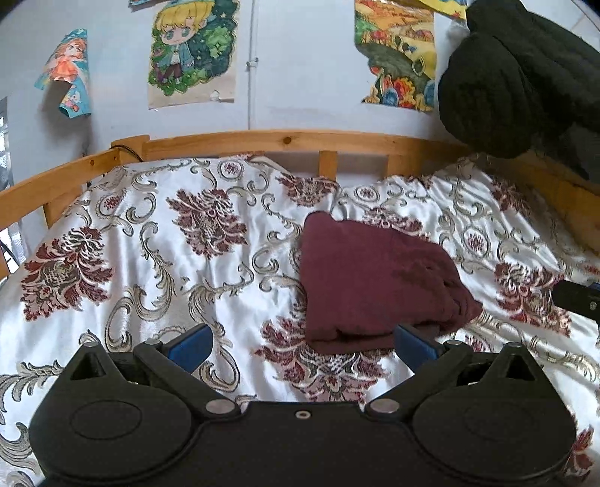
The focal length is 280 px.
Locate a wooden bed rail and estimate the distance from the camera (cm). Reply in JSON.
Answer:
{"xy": [300, 141], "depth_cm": 67.6}

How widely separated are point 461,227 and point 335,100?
47.6 centimetres

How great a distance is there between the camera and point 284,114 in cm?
69.7

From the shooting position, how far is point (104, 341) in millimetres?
233

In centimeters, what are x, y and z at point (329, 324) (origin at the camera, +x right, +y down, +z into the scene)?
(2.9, 7.3, 31.1)

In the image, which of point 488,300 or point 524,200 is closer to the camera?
point 488,300

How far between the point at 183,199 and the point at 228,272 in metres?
0.176

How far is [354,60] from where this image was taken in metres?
0.635

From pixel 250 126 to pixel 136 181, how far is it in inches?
14.69

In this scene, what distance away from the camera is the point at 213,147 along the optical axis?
0.656 meters

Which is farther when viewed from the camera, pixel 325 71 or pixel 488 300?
pixel 325 71

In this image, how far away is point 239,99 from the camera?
26.10 inches

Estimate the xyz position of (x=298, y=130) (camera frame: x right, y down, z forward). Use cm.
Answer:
(-1.5, -32.9, 66.5)

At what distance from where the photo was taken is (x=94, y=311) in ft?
0.829

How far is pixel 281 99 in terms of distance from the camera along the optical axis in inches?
26.67

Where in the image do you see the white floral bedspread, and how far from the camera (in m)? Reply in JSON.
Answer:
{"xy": [158, 262], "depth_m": 0.373}

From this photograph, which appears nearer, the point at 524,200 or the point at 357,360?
the point at 357,360

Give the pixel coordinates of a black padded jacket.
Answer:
(517, 71)

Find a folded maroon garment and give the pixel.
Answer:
(375, 277)

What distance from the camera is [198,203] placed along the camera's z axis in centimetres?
50.6

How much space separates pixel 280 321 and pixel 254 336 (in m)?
0.042
